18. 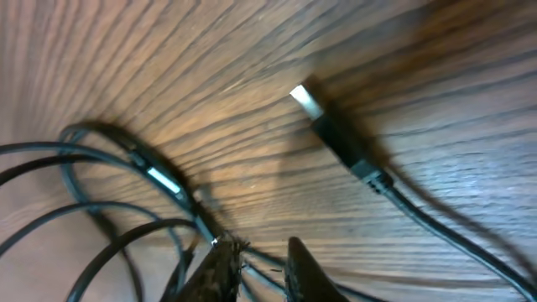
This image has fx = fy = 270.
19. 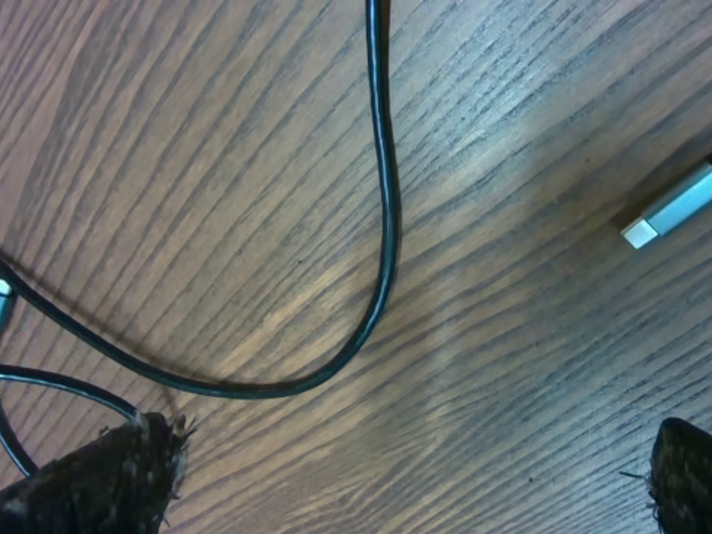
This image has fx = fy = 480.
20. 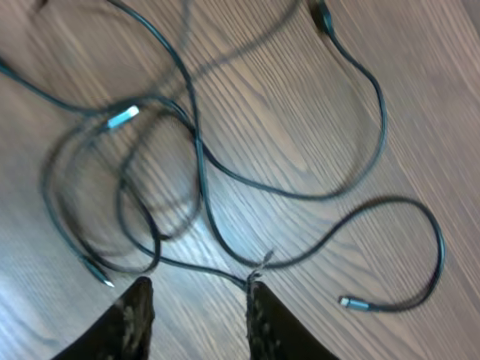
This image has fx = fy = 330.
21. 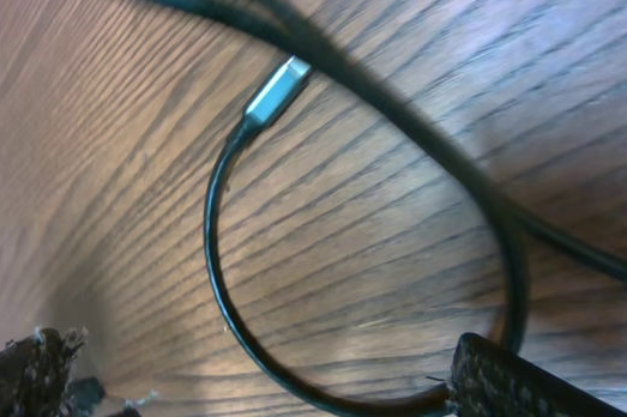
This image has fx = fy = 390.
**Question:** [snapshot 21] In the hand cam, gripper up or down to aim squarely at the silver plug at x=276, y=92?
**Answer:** up

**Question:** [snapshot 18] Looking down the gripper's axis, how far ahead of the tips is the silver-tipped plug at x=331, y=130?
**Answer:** approx. 1.9 centimeters

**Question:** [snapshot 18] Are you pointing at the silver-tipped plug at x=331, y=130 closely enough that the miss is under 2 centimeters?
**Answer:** no

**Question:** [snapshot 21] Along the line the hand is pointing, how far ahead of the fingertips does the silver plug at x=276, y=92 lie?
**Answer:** approx. 6.8 centimeters

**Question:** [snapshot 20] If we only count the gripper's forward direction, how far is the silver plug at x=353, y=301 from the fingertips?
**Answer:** approx. 17.8 centimeters

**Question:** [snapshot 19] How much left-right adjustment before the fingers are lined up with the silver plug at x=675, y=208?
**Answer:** 6.5 centimeters right

